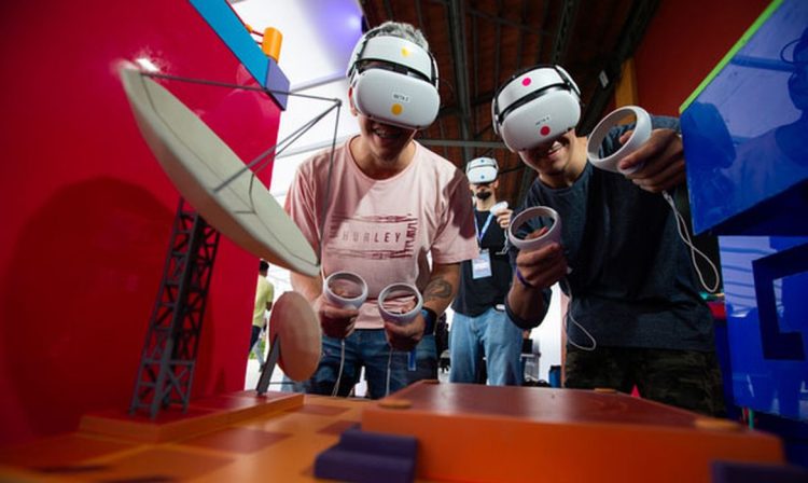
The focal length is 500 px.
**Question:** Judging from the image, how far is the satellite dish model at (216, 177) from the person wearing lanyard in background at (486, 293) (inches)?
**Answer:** 79.9 in

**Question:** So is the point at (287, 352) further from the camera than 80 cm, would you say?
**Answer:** yes

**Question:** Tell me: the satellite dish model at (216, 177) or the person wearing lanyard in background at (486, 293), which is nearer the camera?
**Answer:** It's the satellite dish model.

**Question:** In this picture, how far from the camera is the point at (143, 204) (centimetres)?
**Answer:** Roughly 89.9 cm.

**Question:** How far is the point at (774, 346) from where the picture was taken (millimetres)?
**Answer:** Roughly 944 mm.

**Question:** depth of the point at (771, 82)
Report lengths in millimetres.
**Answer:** I'd estimate 740 mm.

